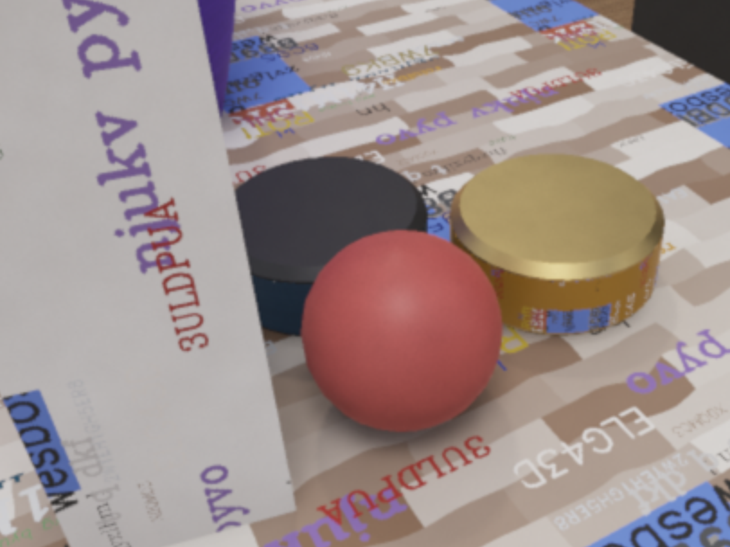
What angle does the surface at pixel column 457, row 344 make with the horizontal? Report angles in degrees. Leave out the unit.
64

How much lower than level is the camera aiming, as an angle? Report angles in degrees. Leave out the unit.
38

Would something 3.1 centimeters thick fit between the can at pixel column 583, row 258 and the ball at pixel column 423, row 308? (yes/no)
No

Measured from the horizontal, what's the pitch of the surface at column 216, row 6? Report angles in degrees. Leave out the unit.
79

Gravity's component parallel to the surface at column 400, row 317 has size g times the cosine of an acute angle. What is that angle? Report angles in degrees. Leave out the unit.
49

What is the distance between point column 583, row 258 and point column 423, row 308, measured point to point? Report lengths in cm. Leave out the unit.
8.2

